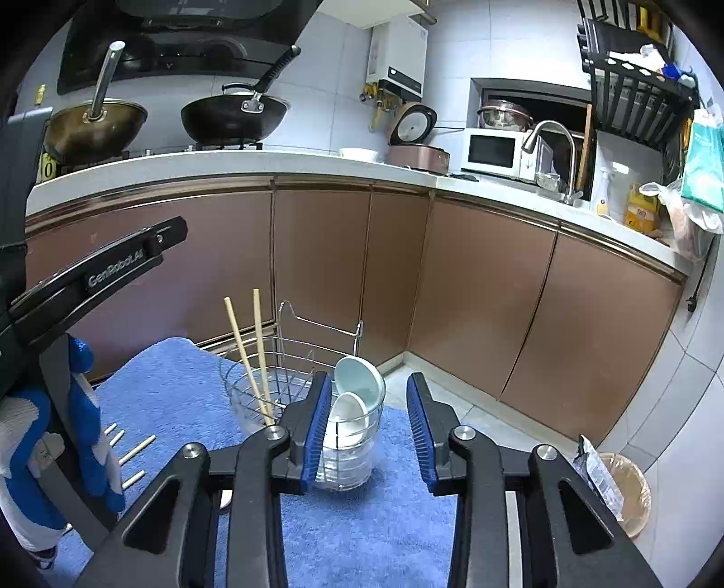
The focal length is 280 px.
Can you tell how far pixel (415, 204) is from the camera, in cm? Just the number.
85.4

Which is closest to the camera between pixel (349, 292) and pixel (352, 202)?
pixel (352, 202)

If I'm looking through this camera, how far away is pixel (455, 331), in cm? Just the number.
98.9

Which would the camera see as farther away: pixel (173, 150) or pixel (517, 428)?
pixel (517, 428)

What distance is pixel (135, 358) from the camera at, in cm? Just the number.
37.1

